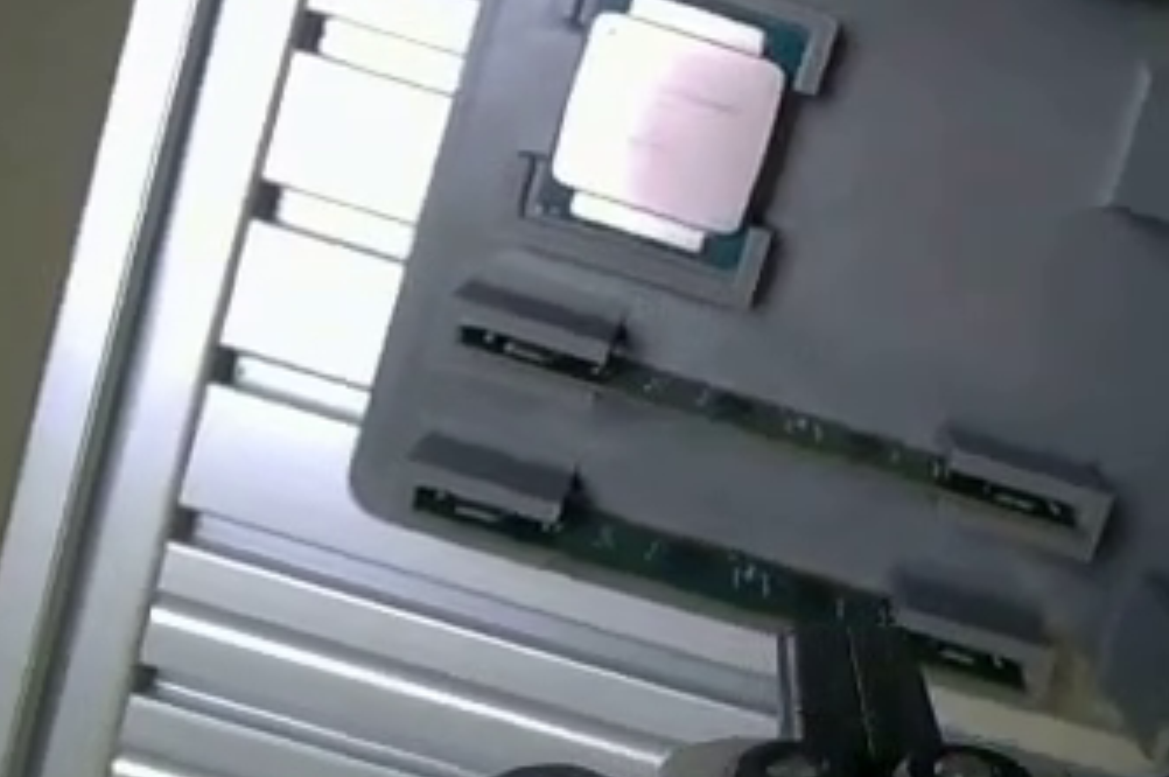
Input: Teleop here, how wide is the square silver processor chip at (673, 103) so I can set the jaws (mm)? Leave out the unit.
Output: 41
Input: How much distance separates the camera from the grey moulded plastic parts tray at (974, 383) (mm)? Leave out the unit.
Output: 308
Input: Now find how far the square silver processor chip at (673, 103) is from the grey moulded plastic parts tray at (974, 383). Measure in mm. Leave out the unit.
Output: 92
